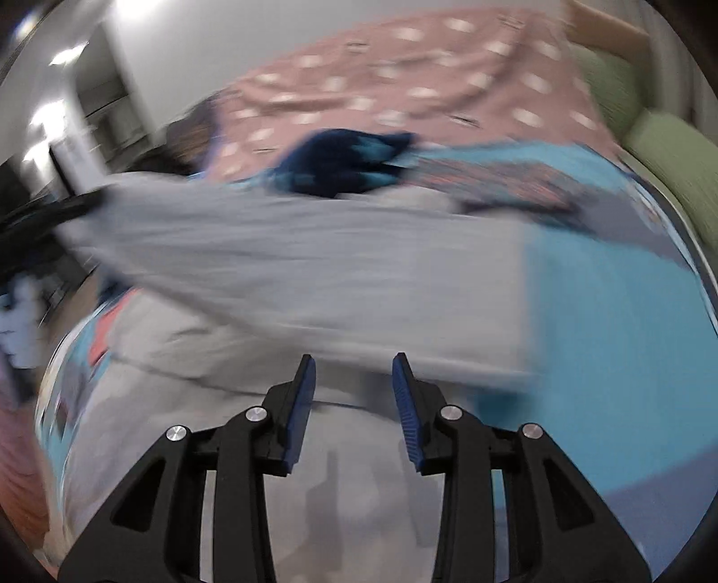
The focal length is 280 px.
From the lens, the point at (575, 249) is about 0.182 m away.
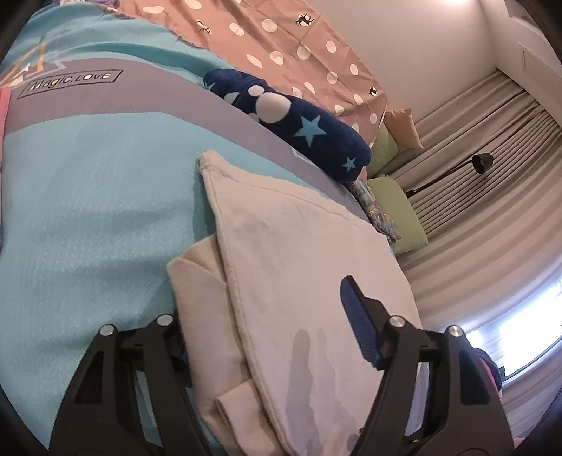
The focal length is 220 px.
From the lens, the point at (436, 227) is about 1.153 m away.
